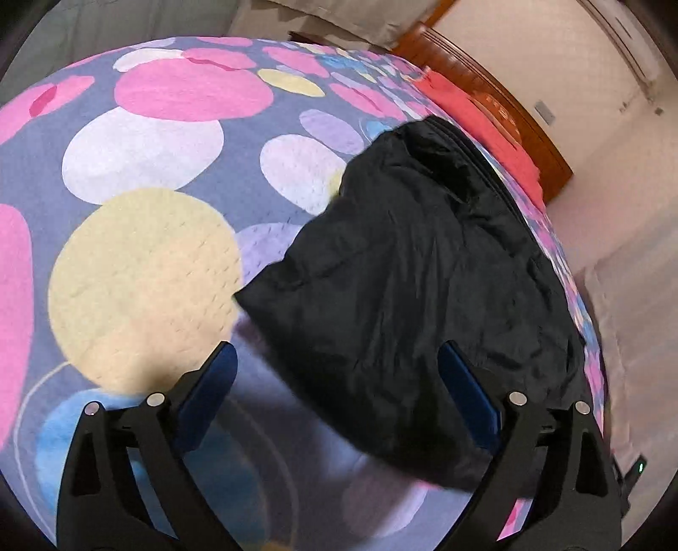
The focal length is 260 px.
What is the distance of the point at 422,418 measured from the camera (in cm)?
11.6

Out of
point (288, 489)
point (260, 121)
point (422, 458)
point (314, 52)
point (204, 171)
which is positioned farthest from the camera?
point (314, 52)

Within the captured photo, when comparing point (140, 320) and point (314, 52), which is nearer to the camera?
point (140, 320)

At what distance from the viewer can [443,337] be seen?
0.149m

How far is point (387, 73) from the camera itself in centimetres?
78.7

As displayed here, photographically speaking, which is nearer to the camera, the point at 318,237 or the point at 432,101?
the point at 318,237

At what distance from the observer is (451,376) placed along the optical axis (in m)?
0.096

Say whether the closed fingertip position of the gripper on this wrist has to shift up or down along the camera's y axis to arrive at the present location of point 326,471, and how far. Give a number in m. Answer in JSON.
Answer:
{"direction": "down", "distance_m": 0.055}

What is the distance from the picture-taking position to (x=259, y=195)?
14.8 cm

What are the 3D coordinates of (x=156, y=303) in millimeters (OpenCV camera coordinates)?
(-78, 13, 91)

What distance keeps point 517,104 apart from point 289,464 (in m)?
1.901

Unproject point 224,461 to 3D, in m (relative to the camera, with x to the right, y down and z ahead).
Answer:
(-0.046, 0.074, 0.075)

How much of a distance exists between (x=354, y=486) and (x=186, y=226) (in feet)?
0.502

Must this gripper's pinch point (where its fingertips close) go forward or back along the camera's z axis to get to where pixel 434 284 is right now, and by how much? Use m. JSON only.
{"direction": "forward", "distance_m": 0.035}

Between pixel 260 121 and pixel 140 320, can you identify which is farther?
pixel 260 121

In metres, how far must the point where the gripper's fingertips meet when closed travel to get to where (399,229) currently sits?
0.086

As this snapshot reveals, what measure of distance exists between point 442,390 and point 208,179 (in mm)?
180

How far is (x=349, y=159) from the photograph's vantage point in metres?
0.226

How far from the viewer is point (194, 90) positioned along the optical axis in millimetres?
167

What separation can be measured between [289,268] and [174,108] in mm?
170

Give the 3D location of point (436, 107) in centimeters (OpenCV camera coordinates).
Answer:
(41.2, -71.4, 89.5)

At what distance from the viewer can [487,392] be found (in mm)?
71

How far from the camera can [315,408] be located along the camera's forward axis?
10.7 centimetres

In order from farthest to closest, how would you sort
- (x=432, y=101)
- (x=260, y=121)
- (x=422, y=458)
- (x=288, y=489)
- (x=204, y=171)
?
(x=432, y=101) → (x=260, y=121) → (x=204, y=171) → (x=422, y=458) → (x=288, y=489)

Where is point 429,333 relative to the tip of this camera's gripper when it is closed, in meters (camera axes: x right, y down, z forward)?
(0.053, 0.001, 0.015)

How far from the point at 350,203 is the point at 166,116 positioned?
0.518 ft

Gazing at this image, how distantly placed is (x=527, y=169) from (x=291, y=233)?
1.449 metres
